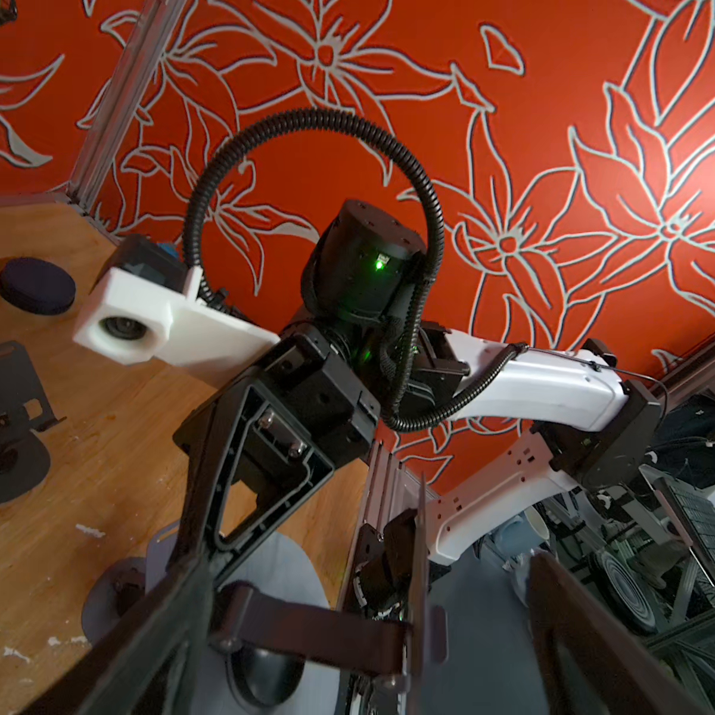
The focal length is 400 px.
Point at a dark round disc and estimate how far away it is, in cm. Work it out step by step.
Position in the image: (35, 286)
Endpoints: (28, 312), (45, 261)
Span in pixels = √((45 − 28)² + (312 − 261)²) = 54 px
True span ≈ 7.5 cm
Distance = focal length × true span / span in pixels = 400 × 7.5 / 54 = 55.6 cm
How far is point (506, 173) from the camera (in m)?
0.642
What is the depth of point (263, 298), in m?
0.798
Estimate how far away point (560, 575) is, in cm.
8.3
